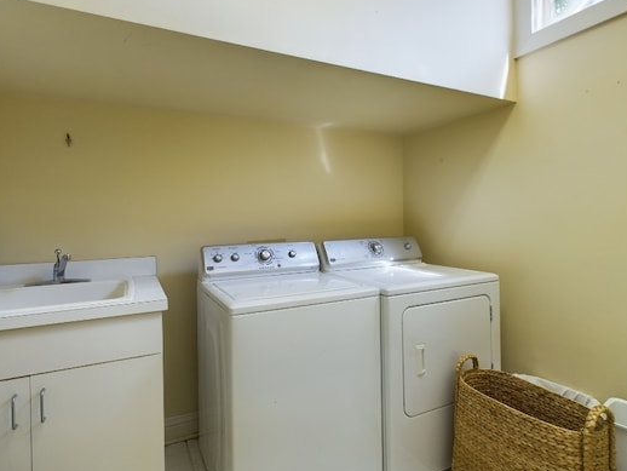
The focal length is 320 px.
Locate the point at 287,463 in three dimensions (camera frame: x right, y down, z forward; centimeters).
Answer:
(-11, 90, 134)

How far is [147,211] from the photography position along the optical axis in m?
1.70

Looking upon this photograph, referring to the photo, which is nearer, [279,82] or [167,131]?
[279,82]

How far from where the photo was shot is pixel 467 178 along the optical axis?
2.08 m

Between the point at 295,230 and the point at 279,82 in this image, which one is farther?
the point at 295,230

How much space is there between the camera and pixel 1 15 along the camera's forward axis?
82 cm

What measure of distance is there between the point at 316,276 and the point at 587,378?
4.29 ft

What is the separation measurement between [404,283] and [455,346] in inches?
16.5

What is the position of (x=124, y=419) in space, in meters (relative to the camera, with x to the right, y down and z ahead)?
(-0.68, 0.66, 1.15)

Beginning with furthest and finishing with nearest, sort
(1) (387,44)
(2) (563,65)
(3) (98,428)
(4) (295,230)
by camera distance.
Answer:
(4) (295,230) > (2) (563,65) > (1) (387,44) > (3) (98,428)

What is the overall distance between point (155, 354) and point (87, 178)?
1.01m

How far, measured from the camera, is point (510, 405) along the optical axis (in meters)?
1.69

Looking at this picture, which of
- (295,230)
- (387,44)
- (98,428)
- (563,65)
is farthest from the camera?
(295,230)

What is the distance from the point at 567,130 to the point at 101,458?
7.77 feet

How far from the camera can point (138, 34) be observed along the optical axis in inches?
37.8

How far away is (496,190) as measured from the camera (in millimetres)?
1921

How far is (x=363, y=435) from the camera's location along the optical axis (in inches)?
58.9

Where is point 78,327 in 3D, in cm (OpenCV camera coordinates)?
(-80, 31, 105)

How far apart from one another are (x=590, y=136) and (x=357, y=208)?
128cm

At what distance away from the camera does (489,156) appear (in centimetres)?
195

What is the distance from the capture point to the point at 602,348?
1572 mm

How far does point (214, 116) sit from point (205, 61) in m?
0.71

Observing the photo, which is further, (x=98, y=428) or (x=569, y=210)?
(x=569, y=210)
